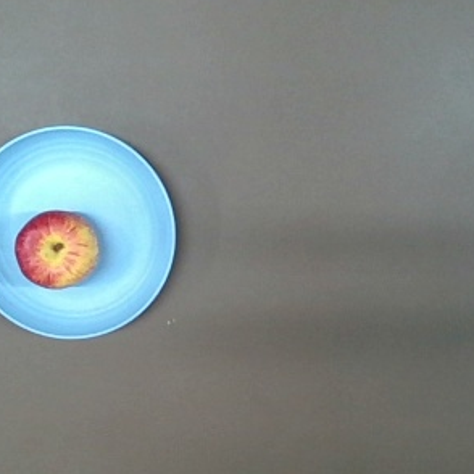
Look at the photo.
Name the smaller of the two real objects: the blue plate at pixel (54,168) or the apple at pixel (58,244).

the apple

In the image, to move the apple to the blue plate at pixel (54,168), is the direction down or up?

up

